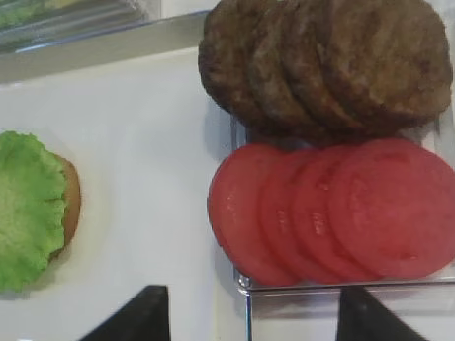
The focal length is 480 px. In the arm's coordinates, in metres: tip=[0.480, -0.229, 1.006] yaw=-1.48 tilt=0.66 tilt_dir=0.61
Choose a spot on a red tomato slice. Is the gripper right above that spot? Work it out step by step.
Red tomato slice: pixel (398, 210)
Where the gripper would land: (358, 315)
Offset right in the image ≈ 0.026 m
Offset up in the image ≈ 0.057 m
Image right, in the arm's axes = (cos(yaw), sin(yaw)) = (cos(-1.48), sin(-1.48)) = (0.091, -0.996)
Image up, in the arm's axes = (-sin(yaw), cos(yaw)) = (0.996, 0.091)
Move = offset right × image right + offset up × image up = 0.026 × (0.091, -0.996) + 0.057 × (0.996, 0.091) = (0.059, -0.021) m
New position = tip + move = (0.480, -0.229) + (0.059, -0.021) = (0.539, -0.250) m
Length of the move = √(0.059² + (-0.021)²) = 0.063 m
Lined up (within 0.02 m)? 0.063 ≥ 0.02, so no
